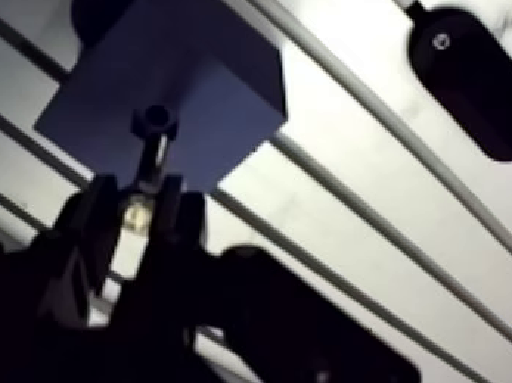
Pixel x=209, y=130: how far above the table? approx. 7.0 centimeters
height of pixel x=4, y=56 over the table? approx. 0.0 centimeters
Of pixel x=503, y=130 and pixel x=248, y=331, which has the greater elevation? pixel x=248, y=331
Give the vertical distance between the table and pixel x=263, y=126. approx. 7.0 centimeters
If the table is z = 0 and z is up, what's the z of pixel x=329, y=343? approx. 19.5 centimeters
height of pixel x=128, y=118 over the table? approx. 7.1 centimeters
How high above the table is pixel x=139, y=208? approx. 12.5 centimeters
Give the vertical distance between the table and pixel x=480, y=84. approx. 2.1 centimeters
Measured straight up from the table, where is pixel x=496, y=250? approx. 0.0 centimeters
